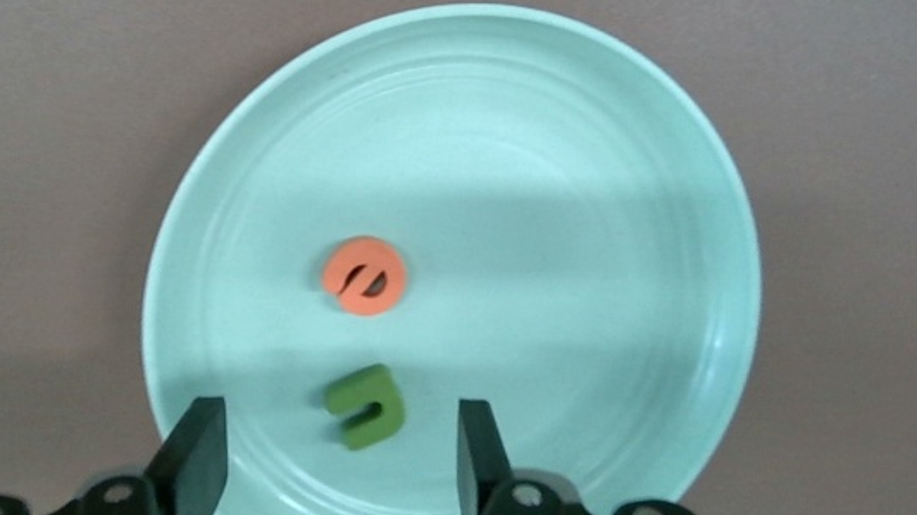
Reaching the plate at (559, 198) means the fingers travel 6.9 centimeters right, 5.0 centimeters up and 6.9 centimeters forward.
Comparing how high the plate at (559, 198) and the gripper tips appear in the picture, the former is higher.
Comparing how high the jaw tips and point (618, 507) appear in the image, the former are higher.
